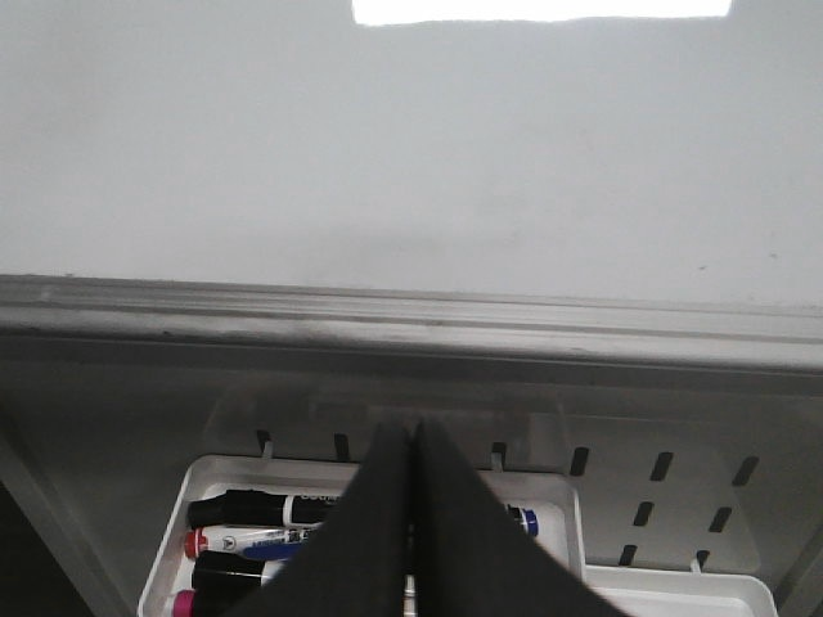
the marker tray at pixel (207,474) offset from gripper (L/R) (centimetres; positive means left)	+11
forward reach from fingertips to the marker tray at pixel (207,474) (centimetres)	18
Cam-frame end effector up/down to face the marker tray at pixel (207,474)	down
